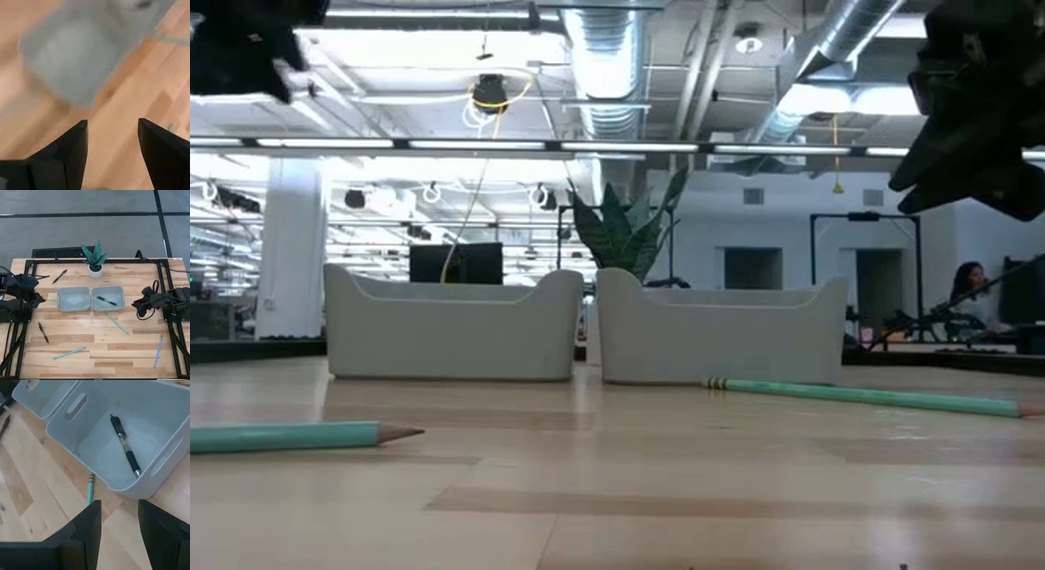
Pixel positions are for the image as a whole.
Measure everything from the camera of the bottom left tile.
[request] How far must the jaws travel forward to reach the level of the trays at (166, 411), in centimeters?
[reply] 16.2
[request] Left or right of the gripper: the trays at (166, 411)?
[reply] right
